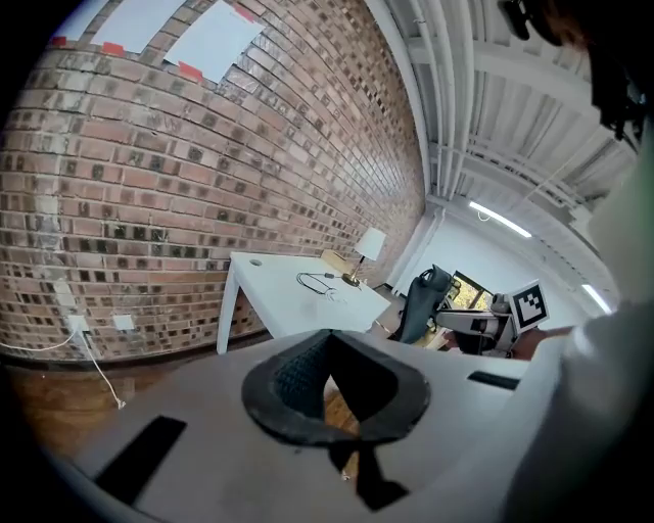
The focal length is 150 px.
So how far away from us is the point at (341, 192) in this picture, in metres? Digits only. 0.992
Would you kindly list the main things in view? Brick wall, white table, lamp, black cable, office chair, ceiling lights, papers, black-and-white marker
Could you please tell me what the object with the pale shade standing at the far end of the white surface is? A table lamp
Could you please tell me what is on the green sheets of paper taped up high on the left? The sheets taped up there are white rather than green, and they look blank.
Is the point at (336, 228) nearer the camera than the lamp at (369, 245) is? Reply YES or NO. NO.
